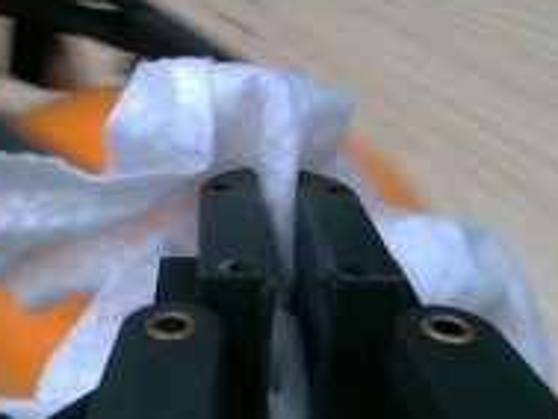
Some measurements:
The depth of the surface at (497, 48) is 33.8 centimetres.
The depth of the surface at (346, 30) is 36.7 centimetres.
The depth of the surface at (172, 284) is 8.2 centimetres.
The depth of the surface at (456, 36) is 35.1 centimetres.
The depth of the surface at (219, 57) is 17.2 centimetres.
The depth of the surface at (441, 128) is 29.8 centimetres.
